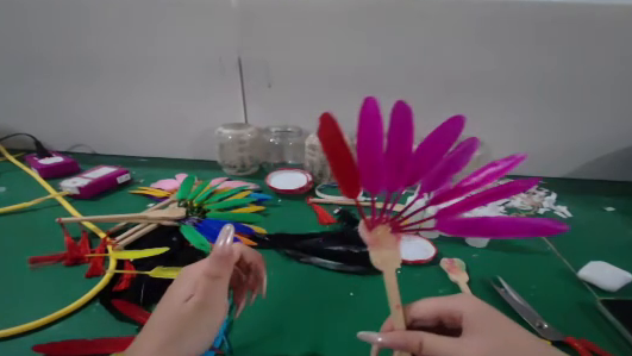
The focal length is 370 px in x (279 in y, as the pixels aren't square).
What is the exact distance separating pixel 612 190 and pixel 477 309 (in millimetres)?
676

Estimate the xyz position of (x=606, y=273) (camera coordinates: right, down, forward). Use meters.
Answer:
(0.347, 0.151, 0.440)

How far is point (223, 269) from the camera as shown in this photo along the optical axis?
232mm

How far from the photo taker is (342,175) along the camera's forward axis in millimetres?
247

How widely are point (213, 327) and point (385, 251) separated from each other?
5.04 inches

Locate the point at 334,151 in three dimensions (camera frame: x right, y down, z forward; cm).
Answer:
(1.2, -2.2, 24.2)

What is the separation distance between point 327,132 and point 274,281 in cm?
27.4

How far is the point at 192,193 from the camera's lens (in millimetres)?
588

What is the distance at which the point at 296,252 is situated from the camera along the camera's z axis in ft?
1.575

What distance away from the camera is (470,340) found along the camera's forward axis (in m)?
0.228

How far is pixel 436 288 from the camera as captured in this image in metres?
0.419

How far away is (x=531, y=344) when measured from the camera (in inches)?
8.69

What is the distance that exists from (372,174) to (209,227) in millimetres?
332

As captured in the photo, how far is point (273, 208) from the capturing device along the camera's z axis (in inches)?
23.25

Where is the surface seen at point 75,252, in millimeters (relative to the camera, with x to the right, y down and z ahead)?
(-299, 123, 462)

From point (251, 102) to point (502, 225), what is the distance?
22.40 inches

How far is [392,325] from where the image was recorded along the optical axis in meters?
0.253

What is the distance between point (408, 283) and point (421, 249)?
3.05 inches
